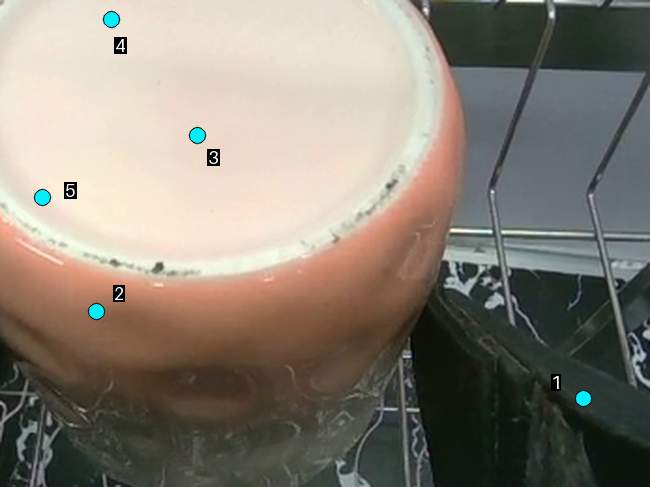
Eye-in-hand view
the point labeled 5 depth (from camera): 92mm
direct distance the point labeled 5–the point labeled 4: 33mm
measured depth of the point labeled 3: 100mm
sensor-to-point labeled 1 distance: 90mm
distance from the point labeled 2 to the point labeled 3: 28mm
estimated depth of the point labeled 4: 109mm
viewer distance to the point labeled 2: 90mm
